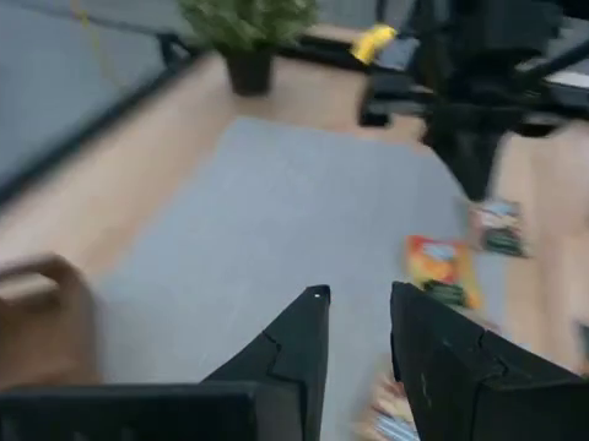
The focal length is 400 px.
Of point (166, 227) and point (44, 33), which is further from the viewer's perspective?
point (44, 33)

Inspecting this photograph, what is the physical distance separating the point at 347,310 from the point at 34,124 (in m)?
2.33

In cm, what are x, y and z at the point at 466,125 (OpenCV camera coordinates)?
(13.4, -7.4, 30.1)

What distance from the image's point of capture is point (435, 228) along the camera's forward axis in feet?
1.37

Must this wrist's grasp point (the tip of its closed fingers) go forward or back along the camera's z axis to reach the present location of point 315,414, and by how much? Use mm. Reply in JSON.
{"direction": "back", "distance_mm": 33}

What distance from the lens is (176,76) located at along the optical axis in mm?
634

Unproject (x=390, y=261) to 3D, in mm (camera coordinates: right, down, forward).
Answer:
(95, 40, 385)

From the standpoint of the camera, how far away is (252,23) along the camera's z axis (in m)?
0.48

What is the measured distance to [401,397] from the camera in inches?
11.17

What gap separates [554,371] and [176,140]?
0.52 metres

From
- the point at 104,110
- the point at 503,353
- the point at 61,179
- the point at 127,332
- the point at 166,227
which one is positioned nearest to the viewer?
the point at 503,353

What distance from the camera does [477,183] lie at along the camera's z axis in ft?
0.97

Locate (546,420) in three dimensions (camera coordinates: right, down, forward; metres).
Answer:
(0.028, 0.022, 0.042)

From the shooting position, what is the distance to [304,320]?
8.1cm

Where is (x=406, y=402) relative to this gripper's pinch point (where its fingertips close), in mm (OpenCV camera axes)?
(64, 112, 172)

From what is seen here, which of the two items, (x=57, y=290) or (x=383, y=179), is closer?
(x=57, y=290)

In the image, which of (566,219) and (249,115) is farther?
(249,115)

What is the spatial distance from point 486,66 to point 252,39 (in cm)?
30.2

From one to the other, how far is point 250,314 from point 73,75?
271.2 cm

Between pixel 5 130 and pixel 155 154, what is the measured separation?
2062mm

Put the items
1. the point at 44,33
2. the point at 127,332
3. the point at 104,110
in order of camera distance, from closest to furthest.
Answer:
the point at 127,332 < the point at 104,110 < the point at 44,33

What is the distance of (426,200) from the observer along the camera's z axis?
1.477 feet

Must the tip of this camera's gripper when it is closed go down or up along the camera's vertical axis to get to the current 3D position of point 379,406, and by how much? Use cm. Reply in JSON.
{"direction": "down", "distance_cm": 11.4}

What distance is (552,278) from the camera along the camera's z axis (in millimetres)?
370

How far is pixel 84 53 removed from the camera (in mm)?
2730

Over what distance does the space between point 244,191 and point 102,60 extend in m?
2.71

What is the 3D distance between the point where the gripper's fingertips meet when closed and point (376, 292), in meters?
0.26
